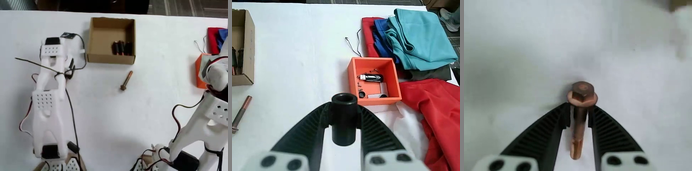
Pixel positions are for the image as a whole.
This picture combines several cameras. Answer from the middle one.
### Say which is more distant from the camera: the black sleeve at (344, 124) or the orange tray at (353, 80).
the orange tray

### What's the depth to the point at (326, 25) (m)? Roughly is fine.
0.43 m

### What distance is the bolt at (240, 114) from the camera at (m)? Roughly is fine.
0.31 m

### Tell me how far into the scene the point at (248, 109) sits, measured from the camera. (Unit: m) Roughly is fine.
0.32 m

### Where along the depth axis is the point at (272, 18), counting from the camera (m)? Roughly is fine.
0.40 m

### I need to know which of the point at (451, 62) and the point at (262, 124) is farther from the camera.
the point at (451, 62)

